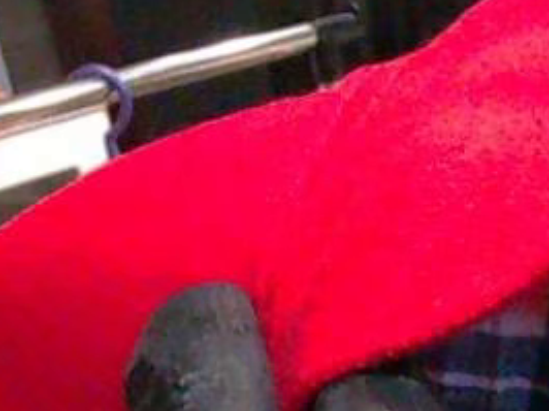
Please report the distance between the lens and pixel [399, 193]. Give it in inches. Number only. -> 3.1
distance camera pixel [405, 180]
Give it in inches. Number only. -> 3.1
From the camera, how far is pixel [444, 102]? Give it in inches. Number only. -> 3.4
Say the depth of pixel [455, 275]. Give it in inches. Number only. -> 2.8
